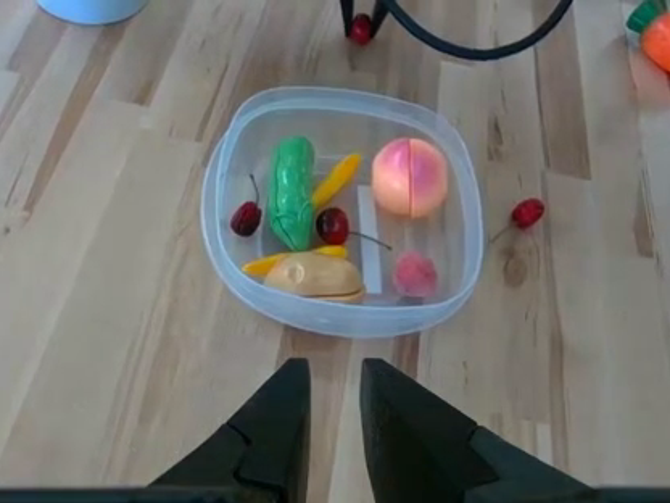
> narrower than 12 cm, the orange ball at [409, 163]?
yes
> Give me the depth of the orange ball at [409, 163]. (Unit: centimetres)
roughly 34 cm
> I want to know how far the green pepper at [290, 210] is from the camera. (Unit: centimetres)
roughly 33 cm
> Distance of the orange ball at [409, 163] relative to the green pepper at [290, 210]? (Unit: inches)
roughly 3 in
